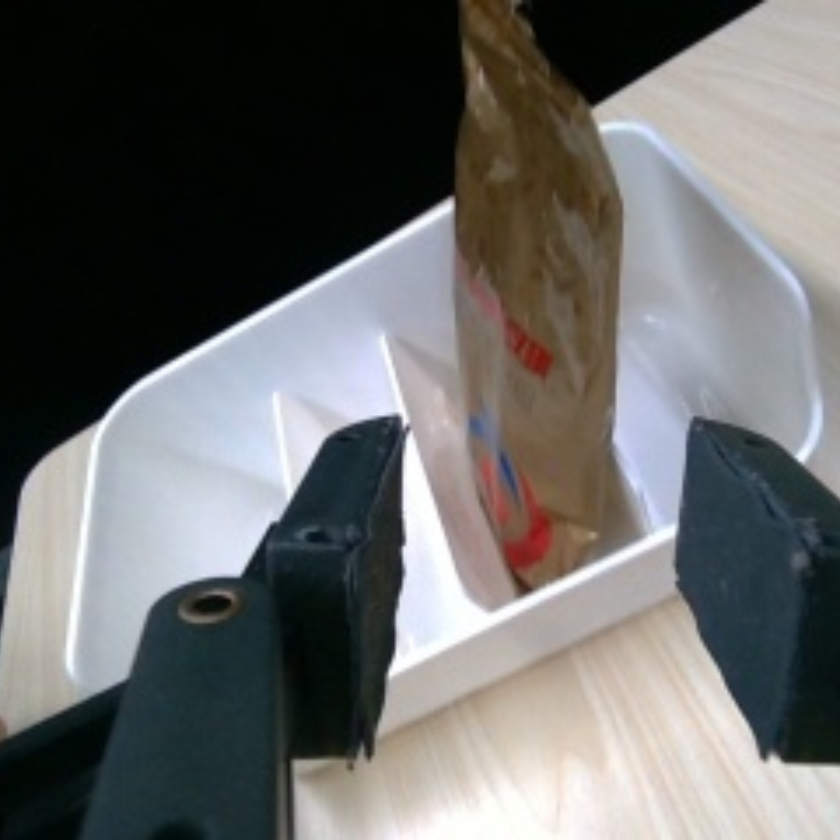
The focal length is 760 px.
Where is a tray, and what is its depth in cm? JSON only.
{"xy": [337, 358], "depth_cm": 31.1}
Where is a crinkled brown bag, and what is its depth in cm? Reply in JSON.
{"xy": [537, 208], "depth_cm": 18.7}
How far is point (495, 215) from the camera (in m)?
0.205
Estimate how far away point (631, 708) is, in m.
0.239
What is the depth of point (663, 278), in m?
0.313
